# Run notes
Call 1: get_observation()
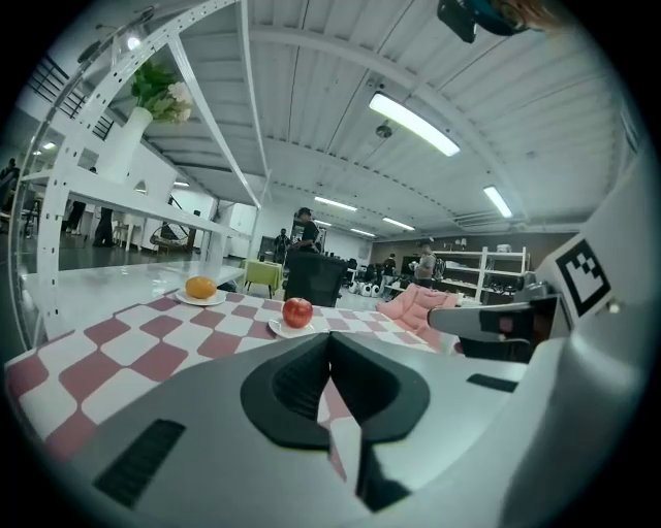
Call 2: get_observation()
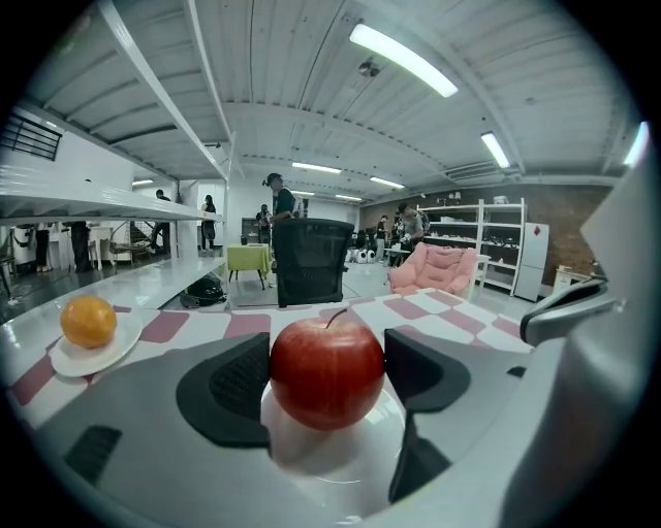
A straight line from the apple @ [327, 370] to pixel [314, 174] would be 511 cm long.
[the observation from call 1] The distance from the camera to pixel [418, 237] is 502 cm.
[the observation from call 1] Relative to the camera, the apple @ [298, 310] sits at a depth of 37 cm.
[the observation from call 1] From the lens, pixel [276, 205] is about 480 cm away.
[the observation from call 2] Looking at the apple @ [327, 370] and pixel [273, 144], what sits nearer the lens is the apple @ [327, 370].
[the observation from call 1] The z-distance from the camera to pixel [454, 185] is 243 cm.
